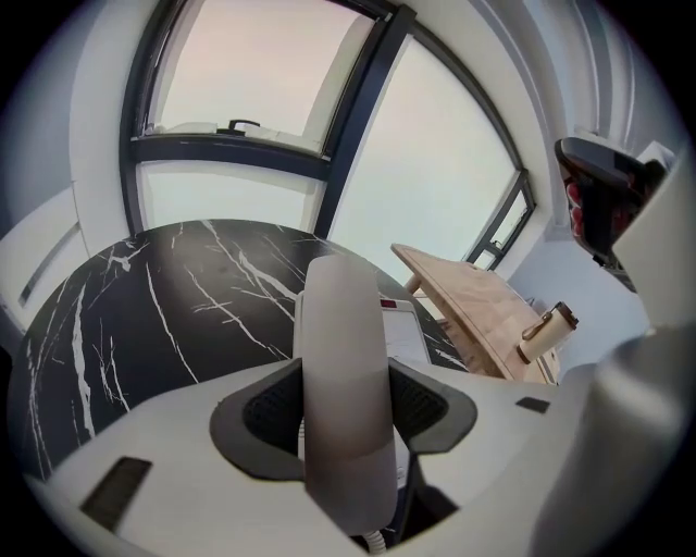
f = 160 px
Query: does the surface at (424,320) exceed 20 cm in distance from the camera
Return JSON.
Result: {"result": true}
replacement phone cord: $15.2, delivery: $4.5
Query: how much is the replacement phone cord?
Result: The replacement phone cord is $15.2.
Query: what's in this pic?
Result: A gripper's fingers are around a pale telephone handset over a black marble-patterned table, with a wooden table, a tumbler and large windows behind.
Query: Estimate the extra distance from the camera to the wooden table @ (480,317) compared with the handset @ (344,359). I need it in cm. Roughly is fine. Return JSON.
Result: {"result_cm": 30}
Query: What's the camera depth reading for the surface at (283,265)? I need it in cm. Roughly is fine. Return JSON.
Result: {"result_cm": 32}
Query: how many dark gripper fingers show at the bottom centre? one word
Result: Two
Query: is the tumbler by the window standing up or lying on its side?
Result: standing upright
